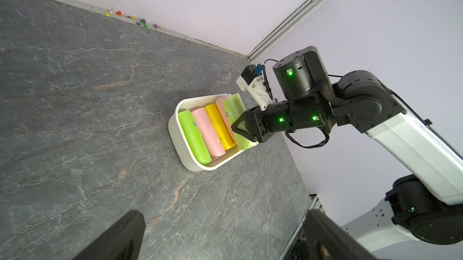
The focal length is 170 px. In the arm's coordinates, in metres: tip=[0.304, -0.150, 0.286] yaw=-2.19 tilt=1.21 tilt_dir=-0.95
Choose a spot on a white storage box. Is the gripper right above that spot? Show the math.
White storage box: pixel (192, 103)
Spot straight below the gripper: (106, 240)
Offset right in the picture ≈ 0.082 m
Offset up in the picture ≈ 0.259 m
Picture right, in the arm's axes = (cos(yaw), sin(yaw)) = (cos(-2.19), sin(-2.19)) = (-0.580, -0.814)
Picture up, in the arm's axes = (-sin(yaw), cos(yaw)) = (0.814, -0.580)
Move = offset right × picture right + offset up × picture up = 0.082 × (-0.580, -0.814) + 0.259 × (0.814, -0.580) = (0.163, -0.217) m
New position = tip + move = (0.304, -0.150) + (0.163, -0.217) = (0.467, -0.367) m
Length of the move = √(0.163² + (-0.217)²) = 0.271 m
Lined up (within 0.02 m)? 0.271 ≥ 0.02, so no
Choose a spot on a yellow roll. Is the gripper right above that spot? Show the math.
Yellow roll: pixel (211, 108)
Spot straight below the gripper: (106, 240)
Offset right in the picture ≈ 0.138 m
Offset up in the picture ≈ 0.273 m
Picture right, in the arm's axes = (cos(yaw), sin(yaw)) = (cos(-2.19), sin(-2.19)) = (-0.580, -0.814)
Picture up, in the arm's axes = (-sin(yaw), cos(yaw)) = (0.814, -0.580)
Move = offset right × picture right + offset up × picture up = 0.138 × (-0.580, -0.814) + 0.273 × (0.814, -0.580) = (0.142, -0.271) m
New position = tip + move = (0.304, -0.150) + (0.142, -0.271) = (0.446, -0.421) m
Length of the move = √(0.142² + (-0.271)²) = 0.306 m
Lined up (within 0.02 m)? 0.306 ≥ 0.02, so no
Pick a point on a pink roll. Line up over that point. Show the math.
Pink roll: pixel (216, 150)
Spot straight below the gripper: (106, 240)
Offset right in the picture ≈ 0.169 m
Offset up in the picture ≈ 0.177 m
Picture right, in the arm's axes = (cos(yaw), sin(yaw)) = (cos(-2.19), sin(-2.19)) = (-0.580, -0.814)
Picture up, in the arm's axes = (-sin(yaw), cos(yaw)) = (0.814, -0.580)
Move = offset right × picture right + offset up × picture up = 0.169 × (-0.580, -0.814) + 0.177 × (0.814, -0.580) = (0.046, -0.240) m
New position = tip + move = (0.304, -0.150) + (0.046, -0.240) = (0.350, -0.390) m
Length of the move = √(0.046² + (-0.240)²) = 0.244 m
Lined up to begin with (within 0.02 m)? 0.244 ≥ 0.02, so no
